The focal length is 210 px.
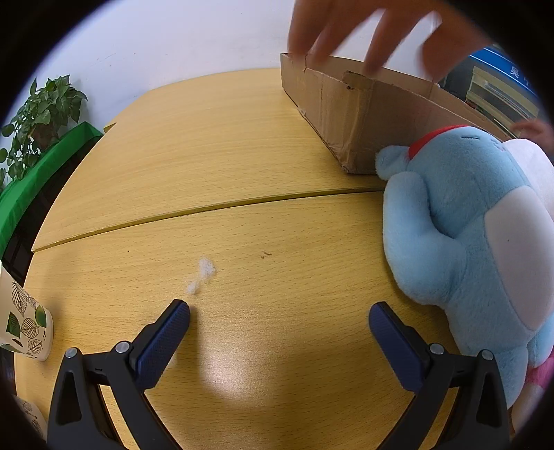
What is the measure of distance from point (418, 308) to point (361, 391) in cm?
6.3

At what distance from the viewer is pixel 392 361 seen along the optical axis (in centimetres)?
7.3

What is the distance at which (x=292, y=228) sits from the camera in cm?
14.7

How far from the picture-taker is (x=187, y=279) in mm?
125

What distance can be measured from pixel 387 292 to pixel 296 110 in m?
0.286

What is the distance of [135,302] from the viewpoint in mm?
113

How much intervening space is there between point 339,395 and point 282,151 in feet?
0.698

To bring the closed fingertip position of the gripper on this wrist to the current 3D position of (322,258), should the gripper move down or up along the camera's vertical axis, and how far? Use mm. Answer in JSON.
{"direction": "up", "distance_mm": 23}

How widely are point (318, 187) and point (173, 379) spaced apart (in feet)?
0.569

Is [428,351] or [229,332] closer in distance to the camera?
[428,351]

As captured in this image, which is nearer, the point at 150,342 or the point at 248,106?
the point at 150,342

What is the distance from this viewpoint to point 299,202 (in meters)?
0.163

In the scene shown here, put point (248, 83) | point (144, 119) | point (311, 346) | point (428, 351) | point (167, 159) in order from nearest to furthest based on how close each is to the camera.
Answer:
point (428, 351) → point (311, 346) → point (167, 159) → point (144, 119) → point (248, 83)

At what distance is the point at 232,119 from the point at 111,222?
8.24 inches

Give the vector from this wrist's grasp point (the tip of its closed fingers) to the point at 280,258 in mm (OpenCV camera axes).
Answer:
(2, -23, 3)

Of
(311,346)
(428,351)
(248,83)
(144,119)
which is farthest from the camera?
(248,83)

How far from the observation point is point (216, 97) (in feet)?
1.148

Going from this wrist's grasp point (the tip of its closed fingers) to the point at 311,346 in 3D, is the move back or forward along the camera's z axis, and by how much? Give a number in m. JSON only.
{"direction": "back", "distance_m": 0.029}

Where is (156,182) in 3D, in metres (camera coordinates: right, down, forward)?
(-0.122, -0.057, 0.184)

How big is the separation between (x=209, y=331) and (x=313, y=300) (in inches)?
2.40

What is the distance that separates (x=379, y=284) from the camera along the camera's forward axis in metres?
0.121

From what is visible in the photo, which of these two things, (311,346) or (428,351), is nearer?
(428,351)

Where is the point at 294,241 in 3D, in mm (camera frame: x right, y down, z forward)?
(11, 1, 141)

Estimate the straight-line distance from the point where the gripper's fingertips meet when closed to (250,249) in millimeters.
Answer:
34

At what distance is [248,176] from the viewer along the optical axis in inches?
7.17

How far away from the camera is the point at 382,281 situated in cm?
12.2

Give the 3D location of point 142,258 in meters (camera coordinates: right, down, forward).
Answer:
(-0.099, 0.014, 0.133)
